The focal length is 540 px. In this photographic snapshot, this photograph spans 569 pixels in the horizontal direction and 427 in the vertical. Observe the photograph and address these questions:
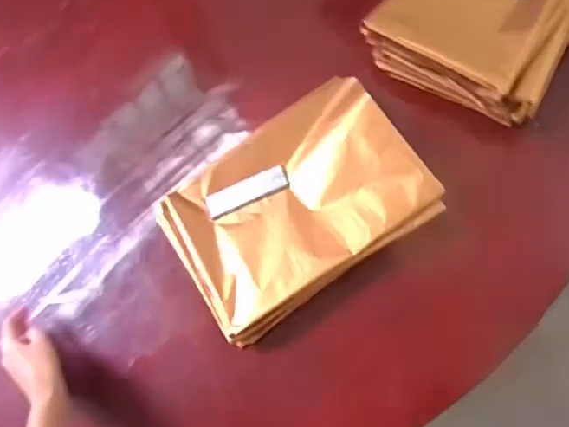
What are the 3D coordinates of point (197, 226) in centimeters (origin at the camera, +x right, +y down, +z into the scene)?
(-9.4, 1.4, 56.6)

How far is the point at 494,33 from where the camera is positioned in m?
0.534

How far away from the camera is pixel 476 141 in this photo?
578 mm

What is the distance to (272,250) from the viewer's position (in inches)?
21.04

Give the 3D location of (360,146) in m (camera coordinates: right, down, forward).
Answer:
(0.078, -0.069, 0.547)

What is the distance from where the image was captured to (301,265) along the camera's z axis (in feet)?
1.702

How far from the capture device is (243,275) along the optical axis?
0.531 meters

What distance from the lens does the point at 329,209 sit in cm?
54.3

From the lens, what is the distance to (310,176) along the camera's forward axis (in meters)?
0.560

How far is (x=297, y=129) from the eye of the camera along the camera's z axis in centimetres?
58.3

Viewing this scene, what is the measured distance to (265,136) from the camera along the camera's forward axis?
584mm
